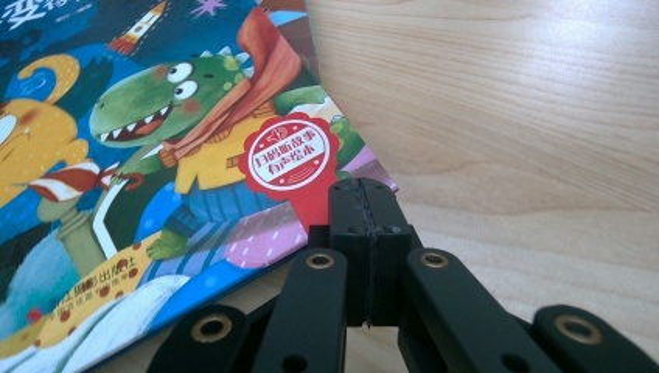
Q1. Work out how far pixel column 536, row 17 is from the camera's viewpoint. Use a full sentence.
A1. In camera coordinates, pixel column 536, row 17 has a depth of 0.176 metres.

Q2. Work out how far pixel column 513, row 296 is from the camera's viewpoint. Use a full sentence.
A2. In camera coordinates, pixel column 513, row 296 has a depth of 0.116 metres.

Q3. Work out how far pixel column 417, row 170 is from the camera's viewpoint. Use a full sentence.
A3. In camera coordinates, pixel column 417, row 170 has a depth of 0.146 metres.

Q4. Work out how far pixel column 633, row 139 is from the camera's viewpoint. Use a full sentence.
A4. In camera coordinates, pixel column 633, row 139 has a depth of 0.135 metres.

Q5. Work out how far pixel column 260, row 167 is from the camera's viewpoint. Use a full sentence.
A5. In camera coordinates, pixel column 260, row 167 has a depth of 0.130 metres.

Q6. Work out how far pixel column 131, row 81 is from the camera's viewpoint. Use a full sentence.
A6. In camera coordinates, pixel column 131, row 81 has a depth of 0.172 metres.

